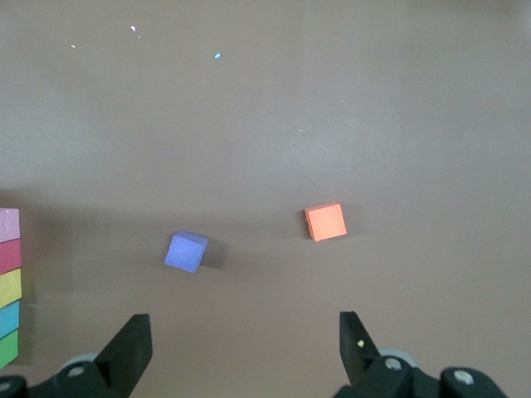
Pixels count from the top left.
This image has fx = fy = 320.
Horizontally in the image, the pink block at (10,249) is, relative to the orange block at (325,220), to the left.
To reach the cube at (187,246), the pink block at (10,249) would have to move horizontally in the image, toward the right.
